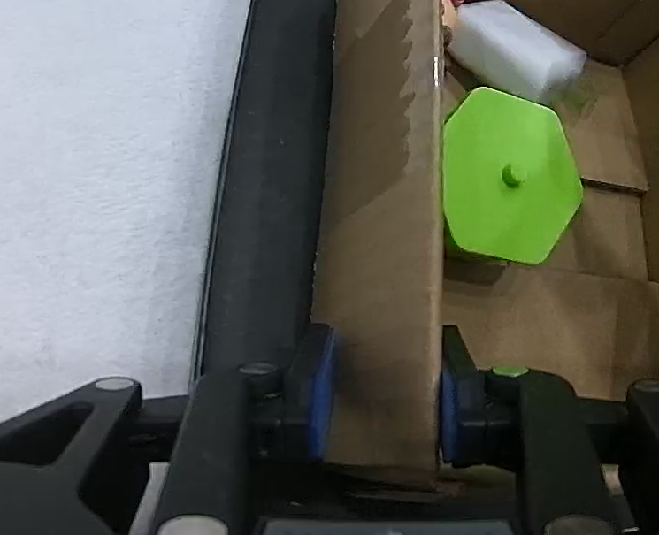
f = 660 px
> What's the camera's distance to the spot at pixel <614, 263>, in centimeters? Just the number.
26.1
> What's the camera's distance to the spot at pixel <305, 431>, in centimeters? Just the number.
9.9
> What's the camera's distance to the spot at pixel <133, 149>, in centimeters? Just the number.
22.6
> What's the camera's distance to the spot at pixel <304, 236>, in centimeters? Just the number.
23.5
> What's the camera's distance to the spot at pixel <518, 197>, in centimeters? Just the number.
20.1
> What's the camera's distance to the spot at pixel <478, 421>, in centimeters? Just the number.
9.9
